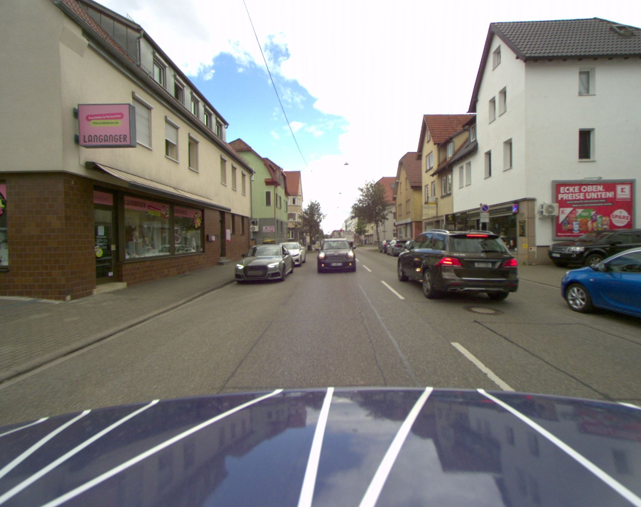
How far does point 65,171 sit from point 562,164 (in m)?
18.6

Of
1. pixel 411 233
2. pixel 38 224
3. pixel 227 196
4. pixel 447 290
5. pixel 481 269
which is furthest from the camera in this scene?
pixel 411 233

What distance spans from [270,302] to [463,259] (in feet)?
16.3

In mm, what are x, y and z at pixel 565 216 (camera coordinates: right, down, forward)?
(11591, -1759, 13230)

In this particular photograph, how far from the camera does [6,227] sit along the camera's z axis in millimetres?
8483

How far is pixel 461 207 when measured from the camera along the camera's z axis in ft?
67.4

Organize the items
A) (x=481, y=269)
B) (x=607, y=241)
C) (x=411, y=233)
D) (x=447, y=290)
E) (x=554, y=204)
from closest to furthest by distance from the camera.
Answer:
(x=481, y=269) < (x=447, y=290) < (x=607, y=241) < (x=554, y=204) < (x=411, y=233)

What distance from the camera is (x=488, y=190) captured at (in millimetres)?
16785

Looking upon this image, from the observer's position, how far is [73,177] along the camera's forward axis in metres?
7.26

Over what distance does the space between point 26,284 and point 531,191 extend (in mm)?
18405

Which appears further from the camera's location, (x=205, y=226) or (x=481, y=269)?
(x=205, y=226)

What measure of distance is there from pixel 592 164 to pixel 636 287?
39.9 ft

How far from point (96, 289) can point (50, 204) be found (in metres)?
2.55

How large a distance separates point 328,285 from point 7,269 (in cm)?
858

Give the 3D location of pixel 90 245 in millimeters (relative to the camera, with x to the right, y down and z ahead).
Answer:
(-6042, -224, 7970)

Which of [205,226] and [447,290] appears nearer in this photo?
[447,290]

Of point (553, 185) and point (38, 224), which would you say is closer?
point (38, 224)

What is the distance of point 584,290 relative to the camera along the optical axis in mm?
5717

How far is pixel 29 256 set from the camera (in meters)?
7.24

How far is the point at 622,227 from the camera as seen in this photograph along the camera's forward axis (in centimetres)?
1311

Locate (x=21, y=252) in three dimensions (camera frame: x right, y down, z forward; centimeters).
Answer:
(-705, -3, 723)

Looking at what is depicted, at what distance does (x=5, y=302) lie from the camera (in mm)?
7306

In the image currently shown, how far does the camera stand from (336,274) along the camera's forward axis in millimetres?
12856
